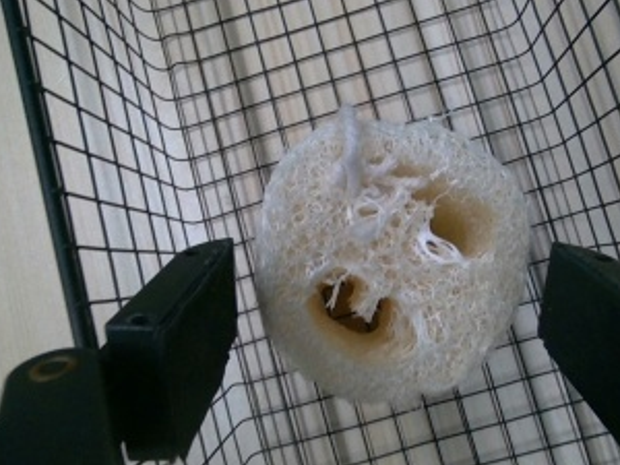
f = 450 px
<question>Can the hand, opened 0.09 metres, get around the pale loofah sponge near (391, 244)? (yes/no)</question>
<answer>yes</answer>
